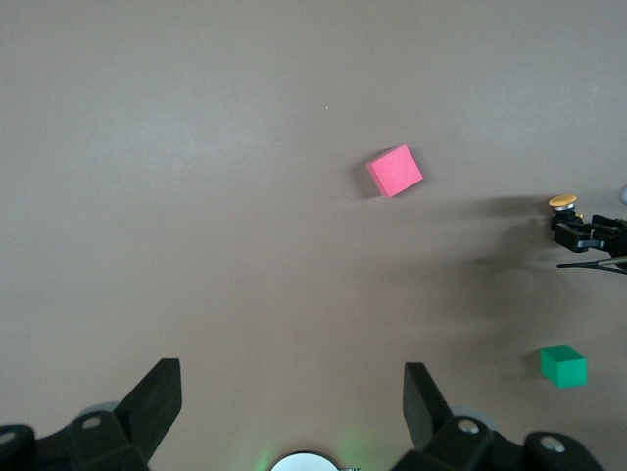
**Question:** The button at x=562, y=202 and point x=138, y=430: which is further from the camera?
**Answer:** button at x=562, y=202

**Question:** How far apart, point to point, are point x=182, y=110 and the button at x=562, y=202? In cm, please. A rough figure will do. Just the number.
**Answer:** 64

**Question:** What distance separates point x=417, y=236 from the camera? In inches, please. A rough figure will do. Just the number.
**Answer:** 26

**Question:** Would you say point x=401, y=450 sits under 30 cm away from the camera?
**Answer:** No

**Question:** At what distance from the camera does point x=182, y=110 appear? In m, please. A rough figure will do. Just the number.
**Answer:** 0.62

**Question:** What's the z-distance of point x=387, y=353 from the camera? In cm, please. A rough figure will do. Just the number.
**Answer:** 69

